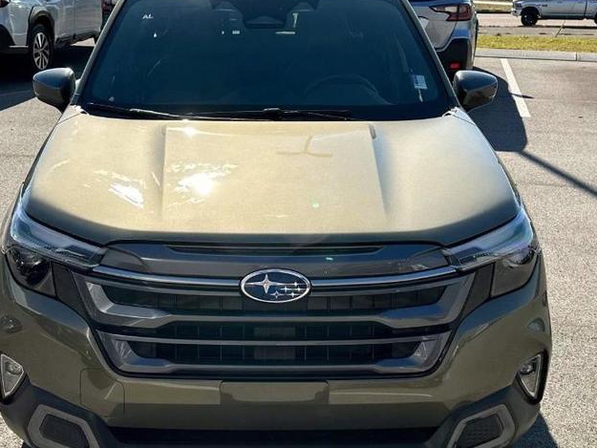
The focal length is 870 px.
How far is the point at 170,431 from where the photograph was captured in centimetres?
260

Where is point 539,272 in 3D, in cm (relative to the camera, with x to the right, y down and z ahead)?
(78, 16, 287)

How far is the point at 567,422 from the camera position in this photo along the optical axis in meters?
3.65

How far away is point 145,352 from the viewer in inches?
102

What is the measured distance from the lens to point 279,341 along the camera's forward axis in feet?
8.42

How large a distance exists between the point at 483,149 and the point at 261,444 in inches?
58.3

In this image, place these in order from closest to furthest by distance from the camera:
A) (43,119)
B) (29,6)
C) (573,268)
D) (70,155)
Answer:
(70,155) → (573,268) → (43,119) → (29,6)

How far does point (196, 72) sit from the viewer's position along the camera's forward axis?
13.0ft

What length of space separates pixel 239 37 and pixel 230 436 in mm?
2184

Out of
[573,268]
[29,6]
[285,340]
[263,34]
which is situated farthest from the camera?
[29,6]

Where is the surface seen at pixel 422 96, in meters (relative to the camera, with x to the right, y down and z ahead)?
(0.55, -0.57, 3.89)

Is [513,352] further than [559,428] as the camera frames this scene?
No

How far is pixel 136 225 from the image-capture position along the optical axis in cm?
262

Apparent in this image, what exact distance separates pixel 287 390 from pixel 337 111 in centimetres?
152

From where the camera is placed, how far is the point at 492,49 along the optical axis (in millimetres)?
15269

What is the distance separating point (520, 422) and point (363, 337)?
0.61 m

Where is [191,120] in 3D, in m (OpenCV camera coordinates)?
(-0.44, -0.43, 3.55)

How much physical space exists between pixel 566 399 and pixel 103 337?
7.16ft

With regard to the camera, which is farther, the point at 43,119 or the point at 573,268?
the point at 43,119

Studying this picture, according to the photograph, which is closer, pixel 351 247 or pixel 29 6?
pixel 351 247

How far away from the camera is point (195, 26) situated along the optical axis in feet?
13.9

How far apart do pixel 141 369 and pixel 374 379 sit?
0.69 meters

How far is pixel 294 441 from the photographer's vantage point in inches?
102
